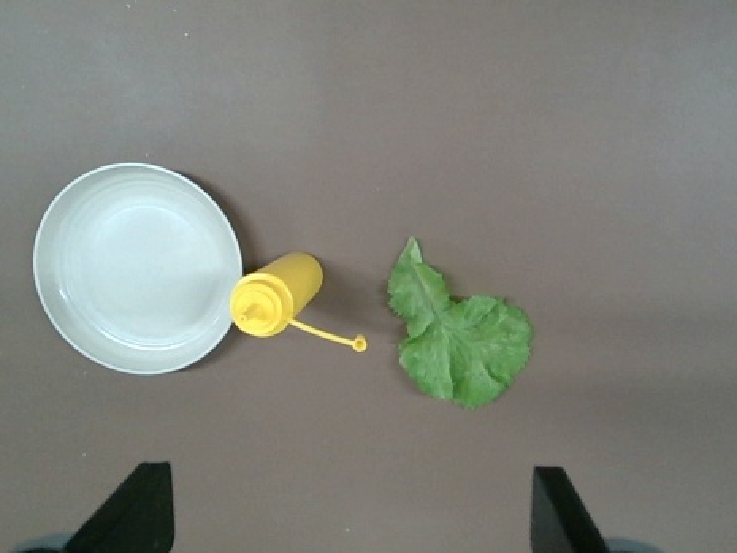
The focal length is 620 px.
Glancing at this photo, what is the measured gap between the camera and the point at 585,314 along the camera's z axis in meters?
0.570

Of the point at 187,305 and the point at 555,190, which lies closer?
the point at 555,190

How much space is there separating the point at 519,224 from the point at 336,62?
0.729ft

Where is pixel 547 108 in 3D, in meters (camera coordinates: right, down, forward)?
(0.161, -0.152, 0.540)

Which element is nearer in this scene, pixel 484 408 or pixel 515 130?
pixel 515 130

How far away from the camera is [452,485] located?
61.2 cm

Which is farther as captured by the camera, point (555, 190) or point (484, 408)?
point (484, 408)

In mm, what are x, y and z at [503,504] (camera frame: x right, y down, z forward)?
(135, 227, 611)

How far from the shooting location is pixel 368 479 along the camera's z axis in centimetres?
61.9

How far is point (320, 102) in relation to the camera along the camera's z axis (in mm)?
558

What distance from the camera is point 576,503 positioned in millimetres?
128

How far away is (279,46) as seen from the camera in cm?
55.3

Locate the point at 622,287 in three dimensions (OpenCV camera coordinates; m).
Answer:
(0.237, 0.010, 0.562)

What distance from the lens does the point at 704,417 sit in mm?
576

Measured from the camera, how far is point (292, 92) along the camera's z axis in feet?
1.833

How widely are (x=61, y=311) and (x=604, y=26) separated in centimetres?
56.6

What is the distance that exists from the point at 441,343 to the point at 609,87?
276mm

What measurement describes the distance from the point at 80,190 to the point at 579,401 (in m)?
0.509

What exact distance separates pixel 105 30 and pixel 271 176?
0.201 m

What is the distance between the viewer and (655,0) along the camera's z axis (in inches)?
20.30

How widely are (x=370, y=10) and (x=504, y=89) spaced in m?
0.140
